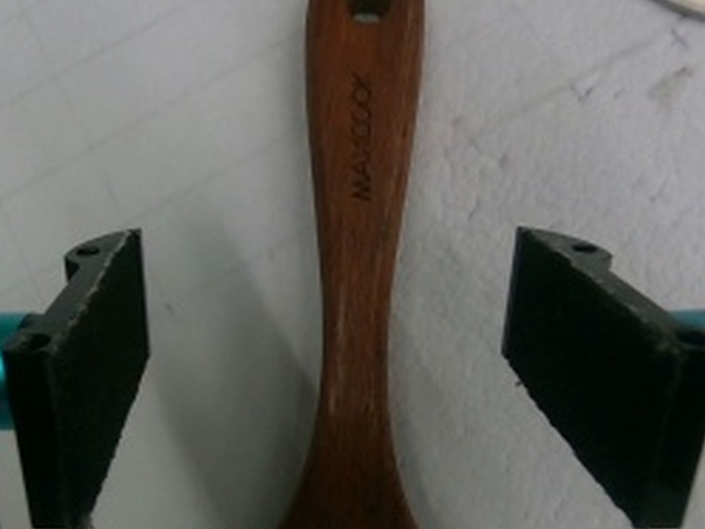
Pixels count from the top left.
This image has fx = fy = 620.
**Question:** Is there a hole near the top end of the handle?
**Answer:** Yes, there is a hole near its top end.

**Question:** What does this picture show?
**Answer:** A brown wooden utensil handle marked with dark lettering lies on a whitish surface between two black gripper fingers.

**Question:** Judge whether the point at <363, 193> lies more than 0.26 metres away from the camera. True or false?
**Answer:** False.

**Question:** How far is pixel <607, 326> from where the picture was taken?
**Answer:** Roughly 0.076 metres.

